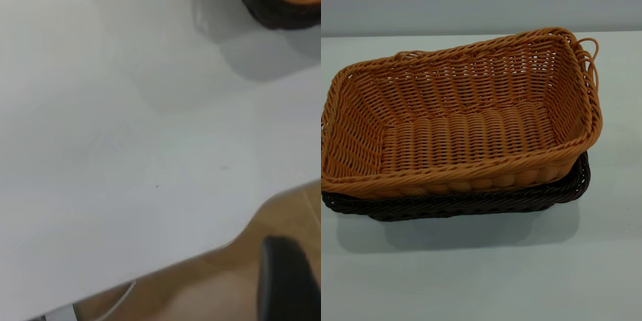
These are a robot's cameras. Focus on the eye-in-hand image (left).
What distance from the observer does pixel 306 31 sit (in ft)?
1.643

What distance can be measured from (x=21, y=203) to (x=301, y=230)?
3.159 feet

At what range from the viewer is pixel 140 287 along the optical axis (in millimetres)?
1269

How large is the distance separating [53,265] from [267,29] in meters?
0.282

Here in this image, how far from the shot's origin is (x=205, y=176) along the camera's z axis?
0.466m

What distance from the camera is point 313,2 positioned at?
1.254ft

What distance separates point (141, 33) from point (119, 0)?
0.039 meters

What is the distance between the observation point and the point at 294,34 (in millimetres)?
499

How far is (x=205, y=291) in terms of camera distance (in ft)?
4.163

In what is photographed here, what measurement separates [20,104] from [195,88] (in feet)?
0.508

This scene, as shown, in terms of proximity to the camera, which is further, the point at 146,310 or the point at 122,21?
the point at 146,310

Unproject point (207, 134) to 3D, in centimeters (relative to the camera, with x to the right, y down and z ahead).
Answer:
(4.1, -2.3, 47.6)

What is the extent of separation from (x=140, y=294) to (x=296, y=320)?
1211 millimetres

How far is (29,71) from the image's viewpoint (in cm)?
48.9

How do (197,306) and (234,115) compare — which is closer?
(234,115)

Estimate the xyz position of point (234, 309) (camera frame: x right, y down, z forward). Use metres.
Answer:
(0.172, 0.344, 1.264)

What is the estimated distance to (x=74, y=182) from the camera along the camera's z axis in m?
0.464

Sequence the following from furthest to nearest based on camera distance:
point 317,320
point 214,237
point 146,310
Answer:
point 146,310 > point 214,237 > point 317,320

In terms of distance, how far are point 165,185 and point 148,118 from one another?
0.062m

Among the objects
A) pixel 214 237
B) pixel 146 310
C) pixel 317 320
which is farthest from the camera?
pixel 146 310

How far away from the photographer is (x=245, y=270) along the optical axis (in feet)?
4.213

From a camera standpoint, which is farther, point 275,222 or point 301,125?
point 275,222

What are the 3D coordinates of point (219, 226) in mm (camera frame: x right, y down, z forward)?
(49, 56, 455)
